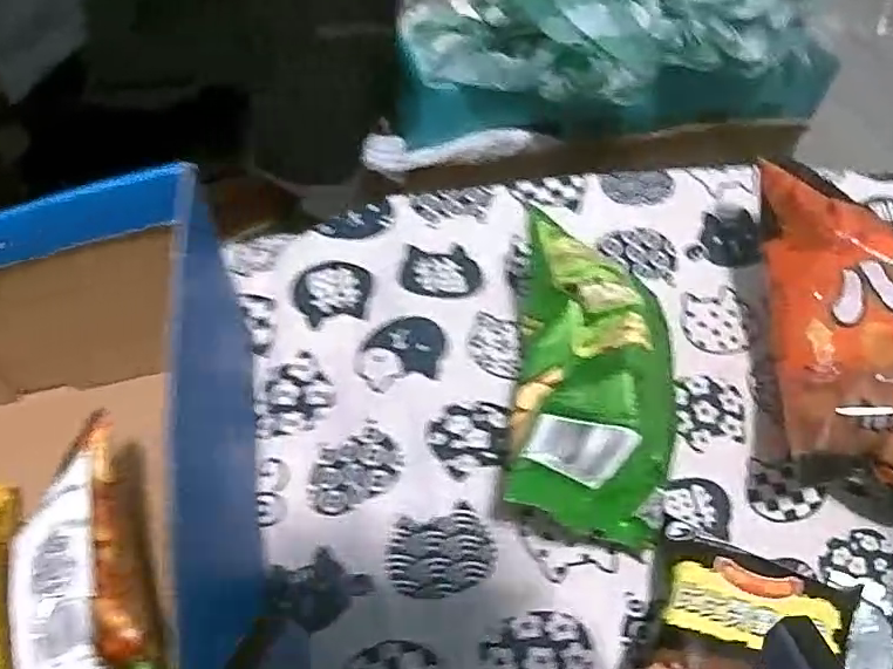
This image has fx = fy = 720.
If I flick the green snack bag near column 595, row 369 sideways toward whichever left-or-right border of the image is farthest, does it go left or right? left
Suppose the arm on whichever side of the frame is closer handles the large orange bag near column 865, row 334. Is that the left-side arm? no
